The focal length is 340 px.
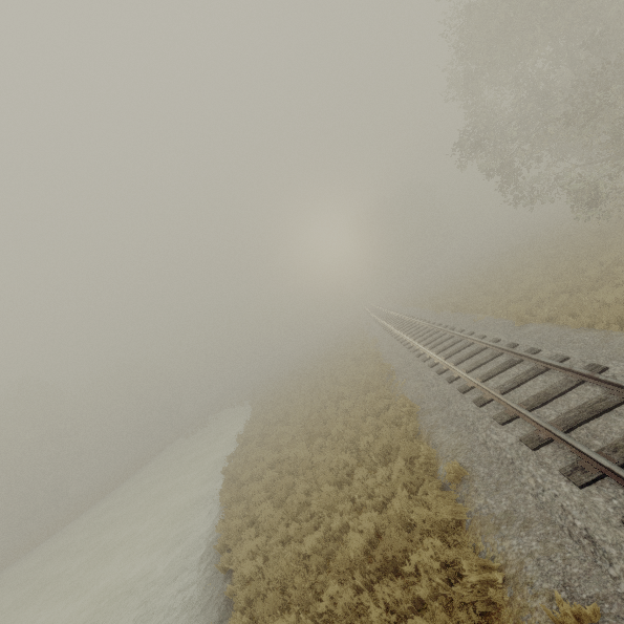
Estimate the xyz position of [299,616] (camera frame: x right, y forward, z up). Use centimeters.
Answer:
(-23, 613, -562)

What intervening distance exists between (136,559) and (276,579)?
11.9 meters

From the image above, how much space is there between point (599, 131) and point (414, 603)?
21501 millimetres

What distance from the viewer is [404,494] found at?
23.5ft

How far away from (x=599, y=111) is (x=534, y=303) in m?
9.91

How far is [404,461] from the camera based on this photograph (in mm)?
8288

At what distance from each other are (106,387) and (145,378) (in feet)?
23.1

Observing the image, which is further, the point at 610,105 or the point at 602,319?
the point at 610,105

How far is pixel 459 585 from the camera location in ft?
16.3

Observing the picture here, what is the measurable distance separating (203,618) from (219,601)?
0.46m

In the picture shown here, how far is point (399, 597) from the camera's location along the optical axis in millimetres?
5162

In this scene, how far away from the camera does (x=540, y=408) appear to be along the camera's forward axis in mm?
7090

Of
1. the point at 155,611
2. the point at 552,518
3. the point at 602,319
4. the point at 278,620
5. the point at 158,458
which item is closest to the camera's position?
the point at 552,518

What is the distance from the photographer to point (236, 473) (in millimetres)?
16062

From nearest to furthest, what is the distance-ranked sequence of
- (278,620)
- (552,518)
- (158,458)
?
1. (552,518)
2. (278,620)
3. (158,458)

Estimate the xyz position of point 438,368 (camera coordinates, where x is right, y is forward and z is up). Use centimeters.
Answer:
(489, 1282, -219)

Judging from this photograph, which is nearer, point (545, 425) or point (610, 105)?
point (545, 425)

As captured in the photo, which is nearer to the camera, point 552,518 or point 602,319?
point 552,518

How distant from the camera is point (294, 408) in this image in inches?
845
